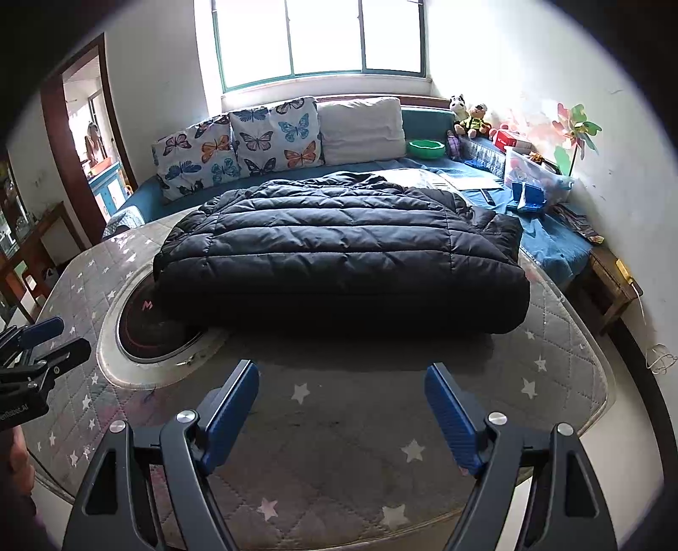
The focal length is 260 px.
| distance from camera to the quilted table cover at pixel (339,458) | 21cm |
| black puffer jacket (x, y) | (339,258) |
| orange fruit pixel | orange fruit not visible |
